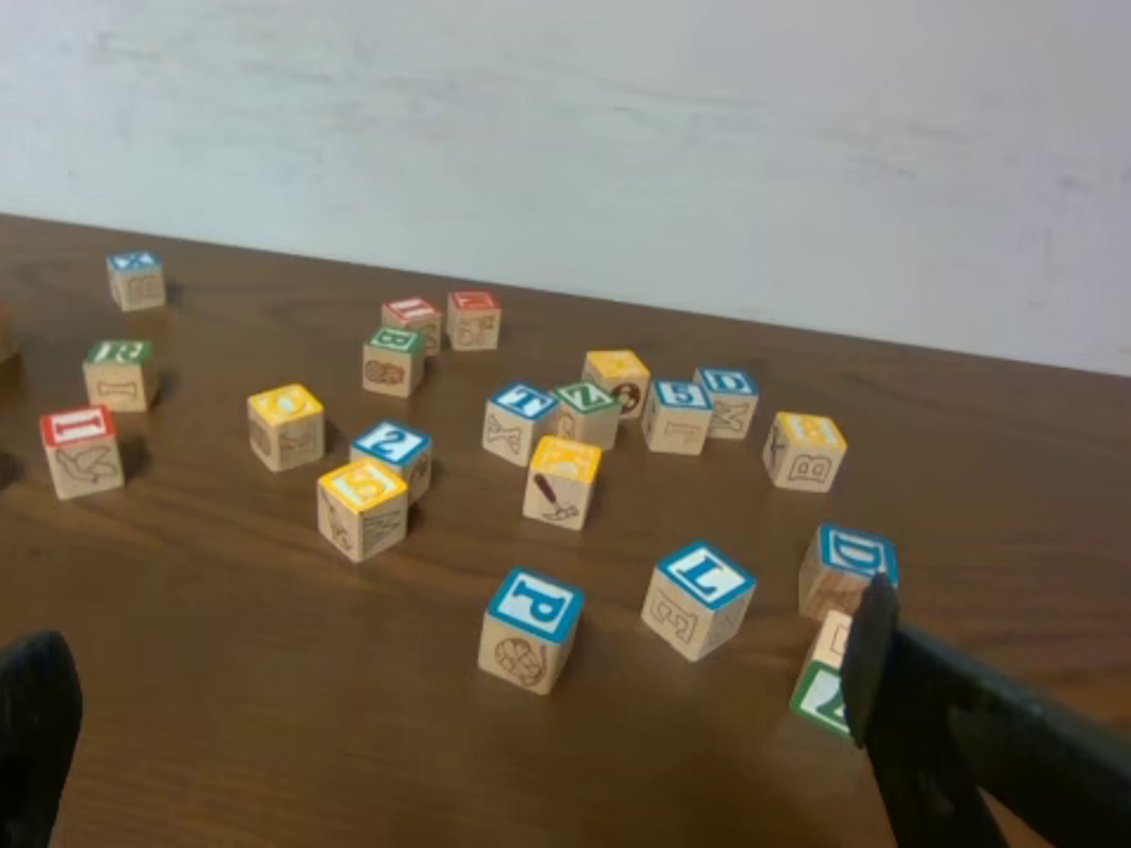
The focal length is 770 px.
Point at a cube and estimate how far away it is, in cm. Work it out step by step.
Position in the image: (536, 608)
Edge pixels: (509, 680), (548, 579)
Apparent size = sqrt((548 - 509)^2 + (680 - 579)^2) = 108 px
True size: about 4.1 cm
Distance from the camera = focal length * true size / apparent size = 770 * 4.1 / 108 = 29.2 cm
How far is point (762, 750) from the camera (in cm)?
27.9
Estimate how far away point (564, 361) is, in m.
0.52
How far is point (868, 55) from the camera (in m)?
0.50
